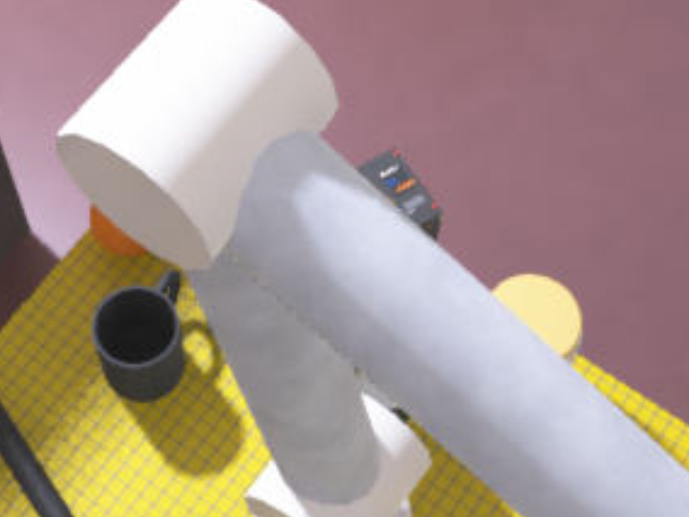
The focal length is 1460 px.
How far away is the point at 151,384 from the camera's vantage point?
4.156ft

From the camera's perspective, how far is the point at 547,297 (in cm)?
121.4

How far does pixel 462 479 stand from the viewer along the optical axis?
1289mm

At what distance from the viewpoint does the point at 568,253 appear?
2.213 metres

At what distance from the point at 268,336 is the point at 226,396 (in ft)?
1.469

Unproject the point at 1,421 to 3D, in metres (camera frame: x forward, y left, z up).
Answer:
(1.265, 0.299, -0.141)

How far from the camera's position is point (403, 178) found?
1.192m

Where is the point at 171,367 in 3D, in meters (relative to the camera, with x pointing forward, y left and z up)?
(1.262, 0.150, -0.095)

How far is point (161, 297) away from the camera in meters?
1.251

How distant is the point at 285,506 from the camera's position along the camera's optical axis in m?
1.081

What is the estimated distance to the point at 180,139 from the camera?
2.321 feet

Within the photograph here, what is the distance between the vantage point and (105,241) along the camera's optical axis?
52.01 inches

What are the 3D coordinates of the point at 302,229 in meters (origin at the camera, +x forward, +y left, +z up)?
(0.734, 0.021, 0.015)
